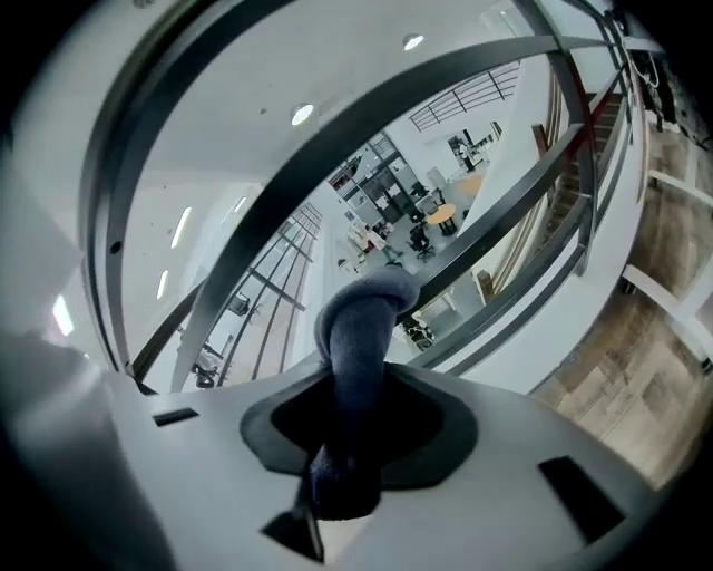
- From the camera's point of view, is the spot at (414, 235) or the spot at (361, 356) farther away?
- The spot at (414, 235).
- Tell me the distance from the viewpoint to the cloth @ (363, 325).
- About 115 mm.
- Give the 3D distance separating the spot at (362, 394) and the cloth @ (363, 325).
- About 49 mm.
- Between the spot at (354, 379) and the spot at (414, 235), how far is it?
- About 5579 mm.
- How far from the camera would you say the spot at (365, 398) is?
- About 103 mm.
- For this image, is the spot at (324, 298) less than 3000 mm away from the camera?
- Yes.
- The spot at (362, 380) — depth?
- About 106 mm.
